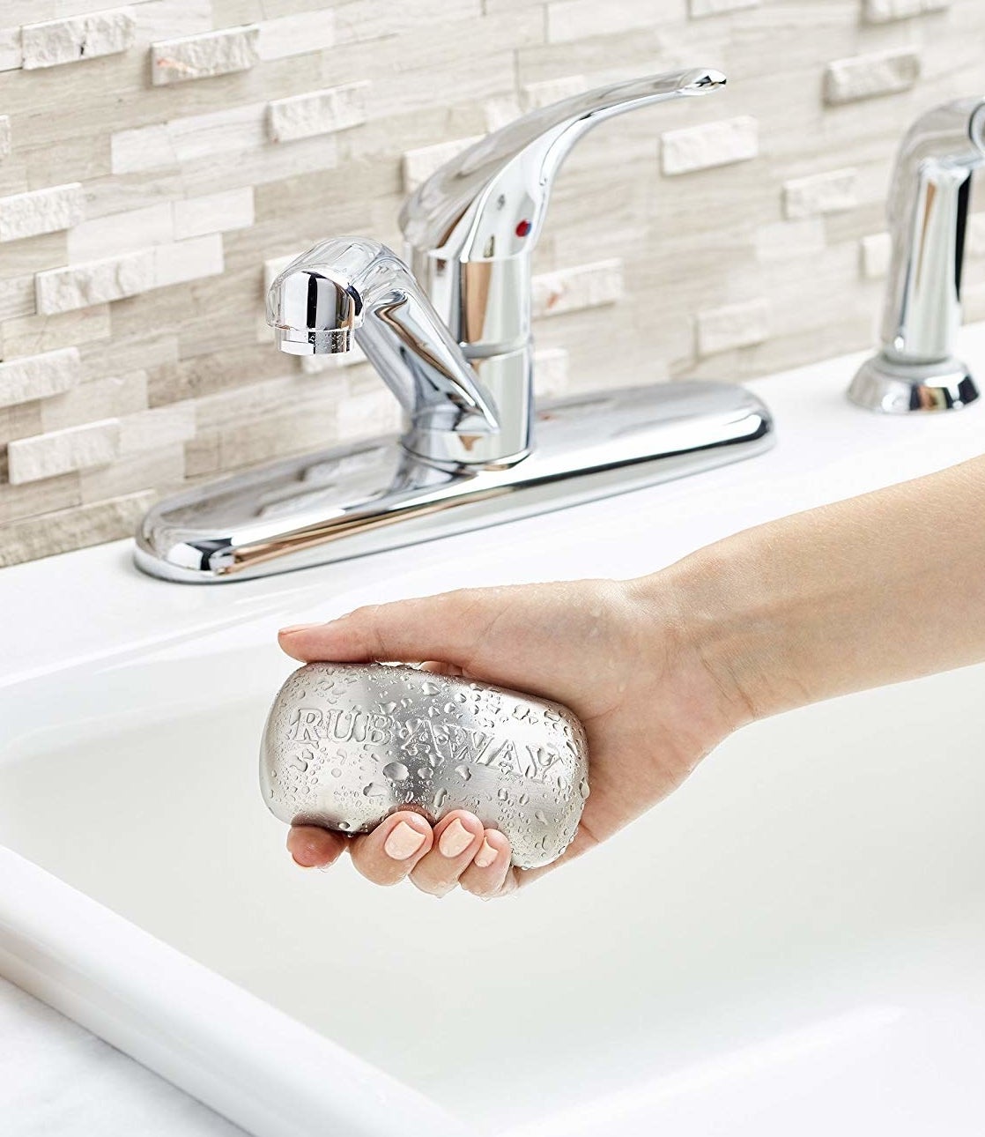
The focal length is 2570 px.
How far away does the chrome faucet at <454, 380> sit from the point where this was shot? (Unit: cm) around 85.6 centimetres
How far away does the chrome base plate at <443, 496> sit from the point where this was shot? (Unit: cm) around 87.8 centimetres
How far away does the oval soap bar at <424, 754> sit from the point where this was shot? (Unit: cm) around 72.3 centimetres
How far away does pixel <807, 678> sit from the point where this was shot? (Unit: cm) around 79.6 centimetres
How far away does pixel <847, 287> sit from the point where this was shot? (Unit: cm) around 105.5 centimetres
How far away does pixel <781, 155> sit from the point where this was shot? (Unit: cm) around 101.1 centimetres
